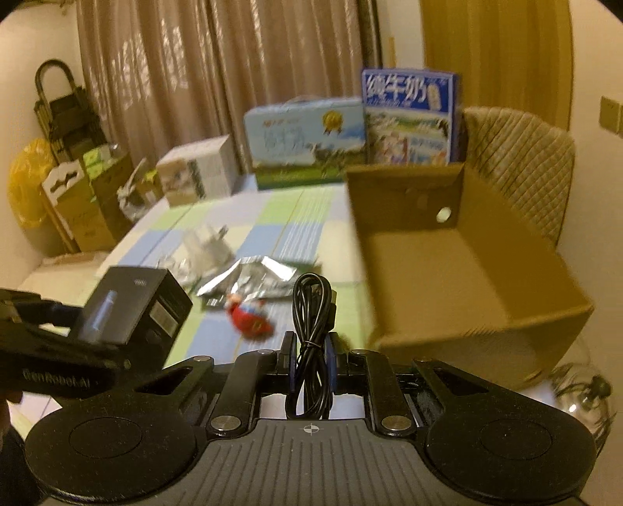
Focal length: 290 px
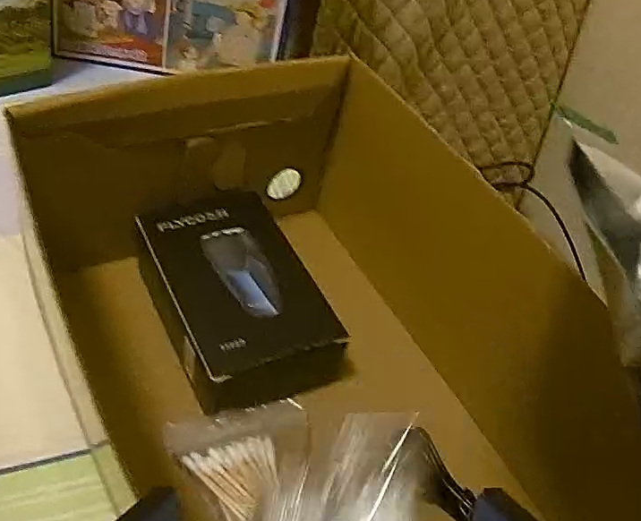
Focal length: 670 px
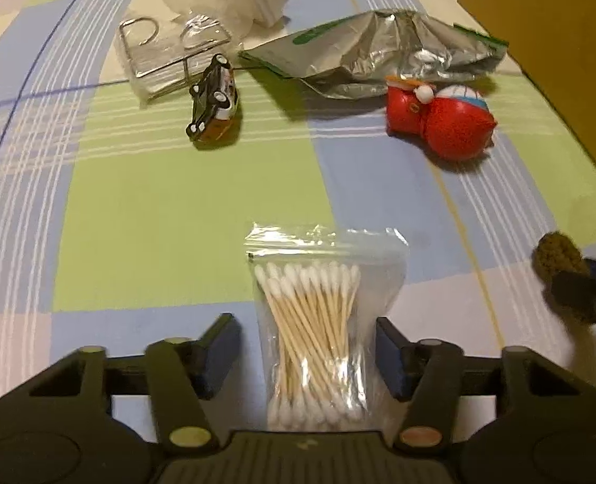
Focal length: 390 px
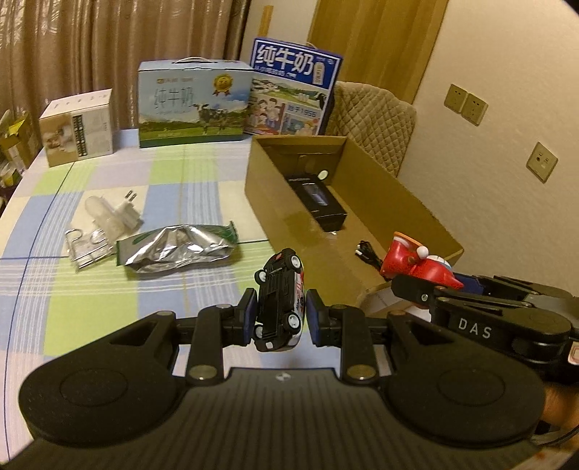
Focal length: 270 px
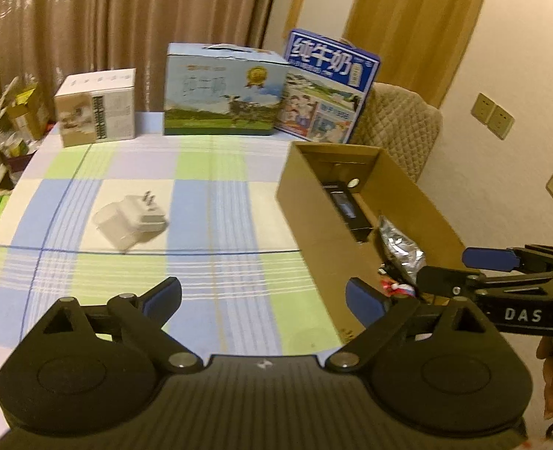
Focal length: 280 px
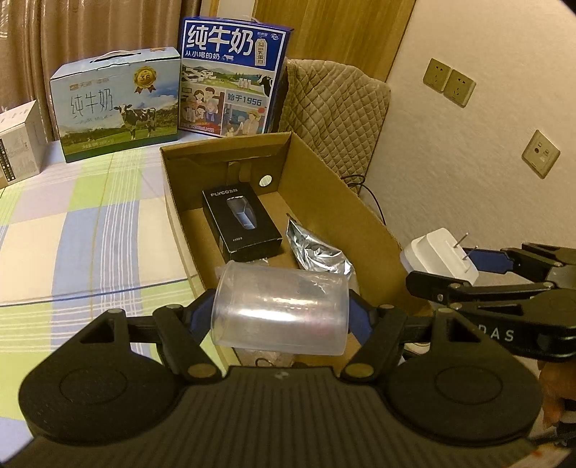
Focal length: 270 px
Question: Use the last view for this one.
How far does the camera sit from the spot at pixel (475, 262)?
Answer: About 7.4 inches

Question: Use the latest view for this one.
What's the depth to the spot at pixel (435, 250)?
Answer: About 6.7 inches

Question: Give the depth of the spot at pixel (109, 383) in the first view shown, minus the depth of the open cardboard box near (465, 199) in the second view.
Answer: -9.2 inches

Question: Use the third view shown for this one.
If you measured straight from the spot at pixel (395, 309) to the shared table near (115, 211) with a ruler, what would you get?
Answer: About 6.0 inches

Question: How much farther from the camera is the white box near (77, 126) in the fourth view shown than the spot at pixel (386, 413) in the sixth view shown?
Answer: 15.7 inches

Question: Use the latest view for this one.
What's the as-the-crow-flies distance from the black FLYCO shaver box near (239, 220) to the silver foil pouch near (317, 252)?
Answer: About 4.6 inches

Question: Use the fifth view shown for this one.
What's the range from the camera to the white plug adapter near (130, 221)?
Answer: About 14.3 inches

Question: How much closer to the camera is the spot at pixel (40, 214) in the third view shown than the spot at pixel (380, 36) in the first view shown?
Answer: 33.8 inches

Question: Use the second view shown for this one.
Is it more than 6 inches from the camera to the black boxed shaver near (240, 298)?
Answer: Yes

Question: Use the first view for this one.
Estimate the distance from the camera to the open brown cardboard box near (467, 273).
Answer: About 15.9 inches

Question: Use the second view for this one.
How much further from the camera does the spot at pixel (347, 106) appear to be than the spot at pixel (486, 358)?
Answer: About 2.3 inches

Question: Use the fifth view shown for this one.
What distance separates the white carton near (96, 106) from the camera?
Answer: About 17.5 inches

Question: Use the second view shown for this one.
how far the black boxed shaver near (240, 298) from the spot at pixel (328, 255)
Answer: About 4.6 inches

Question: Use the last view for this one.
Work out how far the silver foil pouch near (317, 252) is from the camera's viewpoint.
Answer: About 13.9 inches

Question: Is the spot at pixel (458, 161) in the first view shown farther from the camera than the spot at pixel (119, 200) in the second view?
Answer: Yes

